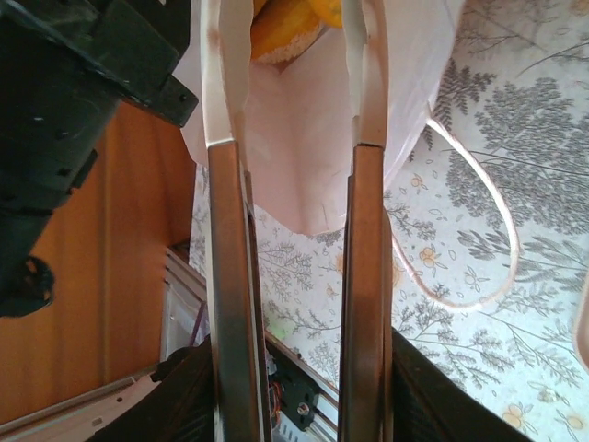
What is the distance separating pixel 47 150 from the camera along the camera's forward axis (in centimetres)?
12.8

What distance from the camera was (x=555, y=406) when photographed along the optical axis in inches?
10.10

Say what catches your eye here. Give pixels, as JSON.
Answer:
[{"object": "white bag", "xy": [313, 138]}, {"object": "white cord handle", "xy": [512, 248]}]

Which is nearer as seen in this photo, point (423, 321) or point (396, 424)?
point (396, 424)

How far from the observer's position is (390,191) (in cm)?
33.8

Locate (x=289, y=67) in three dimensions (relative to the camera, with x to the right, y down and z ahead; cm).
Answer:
(-0.7, -16.3, 37.2)

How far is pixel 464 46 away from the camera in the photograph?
0.276 metres

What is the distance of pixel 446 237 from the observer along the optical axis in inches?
11.91

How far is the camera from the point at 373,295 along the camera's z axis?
7.5 cm

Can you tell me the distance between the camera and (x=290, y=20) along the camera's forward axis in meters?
0.327

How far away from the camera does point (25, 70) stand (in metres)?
0.115

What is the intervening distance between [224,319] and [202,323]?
0.565 m

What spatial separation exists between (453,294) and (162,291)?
1.960 feet

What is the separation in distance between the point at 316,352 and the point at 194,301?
0.292 m

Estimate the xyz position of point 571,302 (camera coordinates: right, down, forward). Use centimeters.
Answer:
(18.9, 5.4, 24.3)

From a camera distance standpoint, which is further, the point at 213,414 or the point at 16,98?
the point at 16,98

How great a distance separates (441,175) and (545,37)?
0.114m

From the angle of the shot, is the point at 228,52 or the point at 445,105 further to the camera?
the point at 445,105
